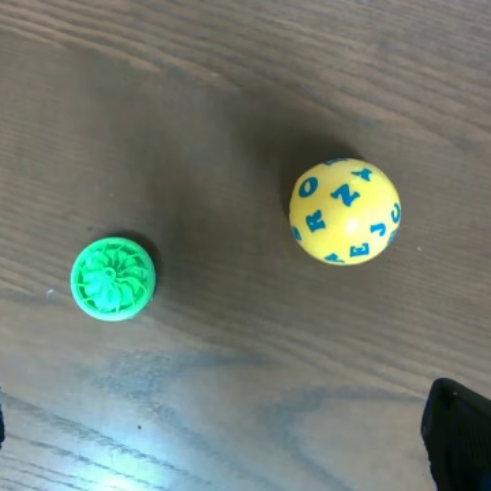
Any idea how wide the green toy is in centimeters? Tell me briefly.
The breadth of the green toy is about 5.1 centimeters.

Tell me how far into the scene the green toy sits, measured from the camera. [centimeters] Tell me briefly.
In this image, the depth of the green toy is roughly 27.1 centimeters.

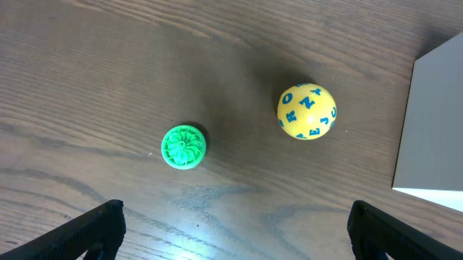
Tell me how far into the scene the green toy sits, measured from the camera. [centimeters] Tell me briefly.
In this image, the depth of the green toy is roughly 27.1 centimeters.

